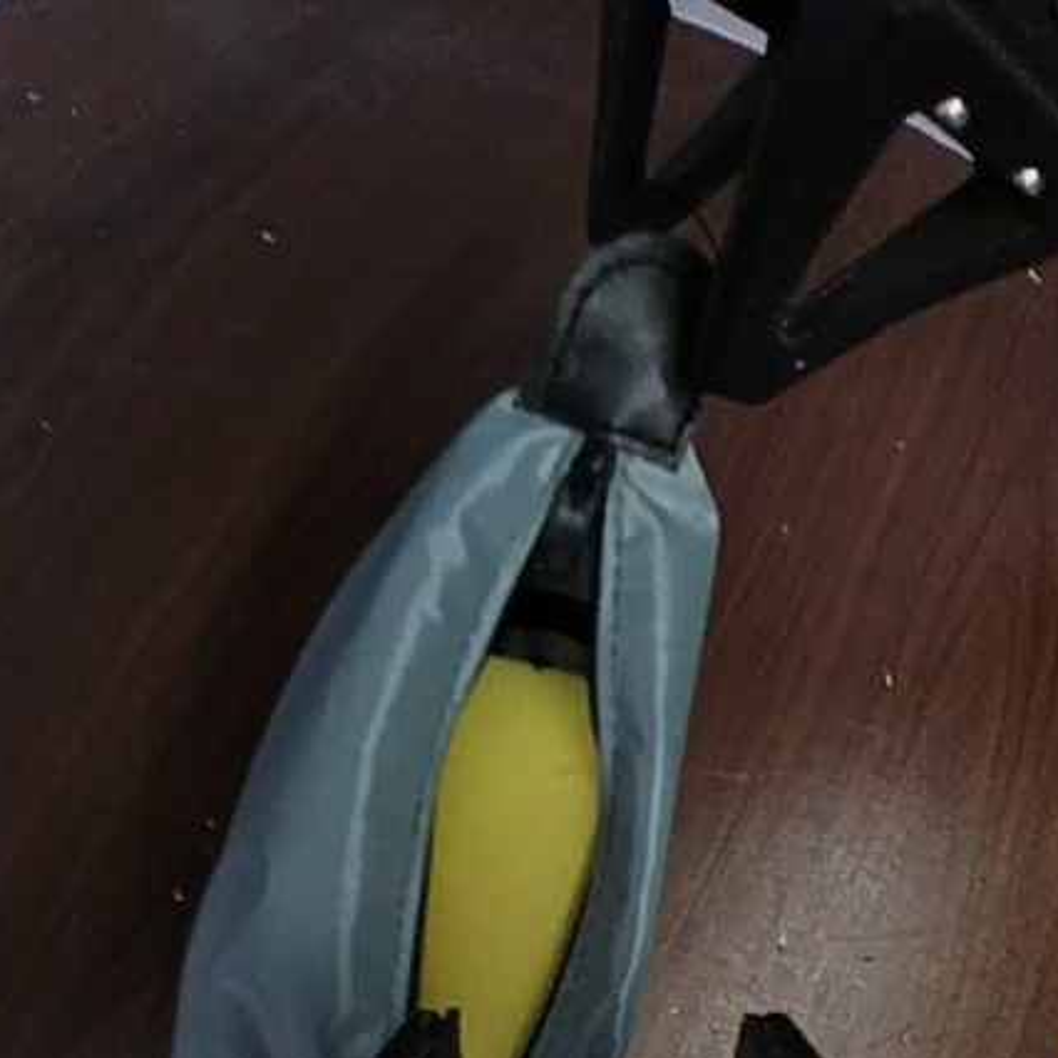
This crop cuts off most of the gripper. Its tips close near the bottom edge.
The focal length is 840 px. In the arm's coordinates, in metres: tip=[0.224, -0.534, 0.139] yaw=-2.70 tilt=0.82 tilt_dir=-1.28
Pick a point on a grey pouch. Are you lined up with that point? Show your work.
Grey pouch: pixel (306, 932)
Where the gripper would land if lowered vertically: (570, 1031)
Error right in the picture ≈ -0.042 m
Error up in the picture ≈ 0.014 m
Picture right, in the arm's axes = (cos(yaw), sin(yaw)) = (cos(-2.70), sin(-2.70)) = (-0.904, -0.427)
Picture up, in the arm's axes = (-sin(yaw), cos(yaw)) = (0.427, -0.904)
Move = error right · picture right + error up · picture up = -0.042 · (-0.904, -0.427) + 0.014 · (0.427, -0.904) = (0.044, 0.005) m
Goal = tip + move = (0.224, -0.534) + (0.044, 0.005) = (0.268, -0.529) m
Length of the move = √(0.044² + 0.005²) = 0.044 m
Lined up (within 0.02 m)? 0.044 ≥ 0.02, so no
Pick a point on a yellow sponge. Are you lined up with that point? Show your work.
Yellow sponge: pixel (522, 776)
Where the gripper would land if lowered vertically: (570, 1031)
Error right in the picture ≈ -0.008 m
Error up in the picture ≈ 0.041 m
Picture right, in the arm's axes = (cos(yaw), sin(yaw)) = (cos(-2.70), sin(-2.70)) = (-0.904, -0.427)
Picture up, in the arm's axes = (-sin(yaw), cos(yaw)) = (0.427, -0.904)
Move = error right · picture right + error up · picture up = -0.008 · (-0.904, -0.427) + 0.041 · (0.427, -0.904) = (0.025, -0.034) m
Goal = tip + move = (0.224, -0.534) + (0.025, -0.034) = (0.249, -0.568) m
Length of the move = √(0.025² + (-0.034)²) = 0.042 m
Lined up (within 0.02 m)? 0.042 ≥ 0.02, so no
